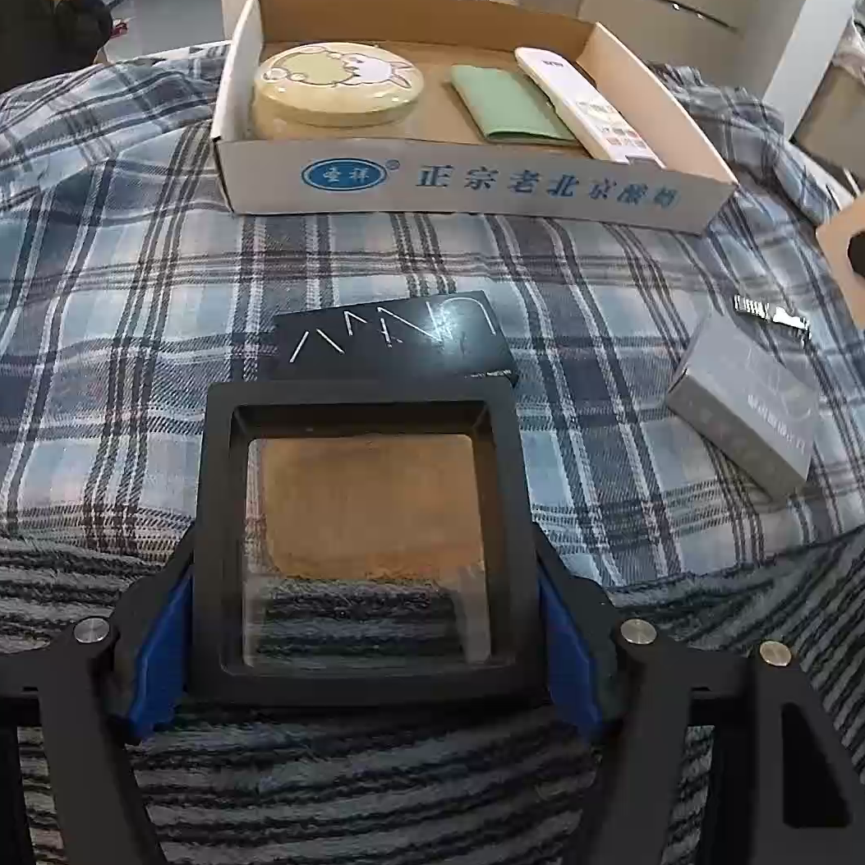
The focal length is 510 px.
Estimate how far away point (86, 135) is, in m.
0.21
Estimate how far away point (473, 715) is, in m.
0.09
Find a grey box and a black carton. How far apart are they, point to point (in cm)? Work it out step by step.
Grey box: pixel (743, 409), depth ≈ 13.7 cm
Black carton: pixel (389, 335), depth ≈ 14.6 cm
Offset in the image plane ≈ 12.4 cm
Depth offset = 14.6 - 13.7 = 0.9 cm
Total distance = √(offset in the image plane² + depth offset²) = √(12.4² + 0.9²) = 12.4 cm
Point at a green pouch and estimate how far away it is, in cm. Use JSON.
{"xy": [509, 102], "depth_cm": 23.8}
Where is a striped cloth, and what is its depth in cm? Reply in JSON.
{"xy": [332, 787], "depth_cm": 7.6}
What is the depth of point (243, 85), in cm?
19.9
